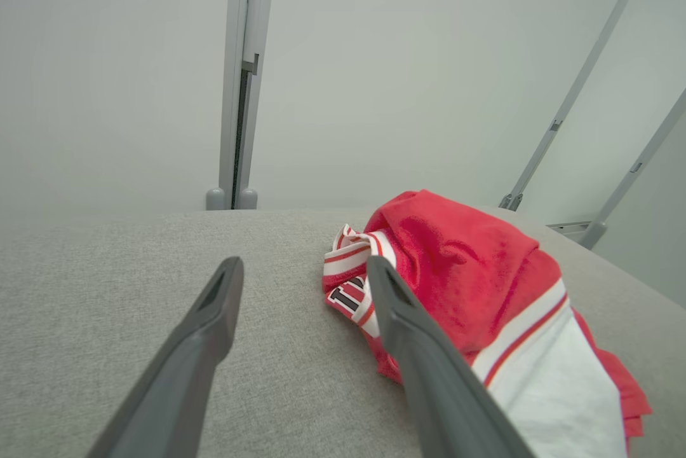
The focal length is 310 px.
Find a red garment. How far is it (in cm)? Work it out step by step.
Pixel: (479, 274)
Edges: (379, 208), (505, 364)
Span in pixels = sqrt((505 - 379)**2 + (364 - 208)**2) = 201 px
Real span ~ 12.5 cm
Distance from the camera = focal length * real span / span in pixels = 310 * 12.5 / 201 = 19.3 cm
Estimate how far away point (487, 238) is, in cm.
19.6
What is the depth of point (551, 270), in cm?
18.8
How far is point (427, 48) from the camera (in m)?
0.674
